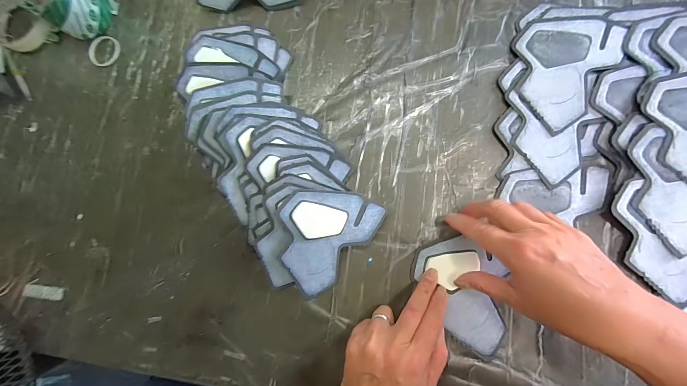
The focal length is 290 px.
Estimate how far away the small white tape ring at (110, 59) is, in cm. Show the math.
Edge pixels: (87, 51), (120, 51)
Actual size: about 4.5 cm
Apparent size = 120 - 87 = 33 px
Depth = focal length * actual size / apparent size = 290 * 4.5 / 33 = 39.5 cm
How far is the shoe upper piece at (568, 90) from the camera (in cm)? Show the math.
Edge pixels: (512, 48), (622, 49)
Actual size: about 11.6 cm
Apparent size = sqrt((622 - 512)^2 + (49 - 48)^2) = 110 px
Depth = focal length * actual size / apparent size = 290 * 11.6 / 110 = 30.6 cm
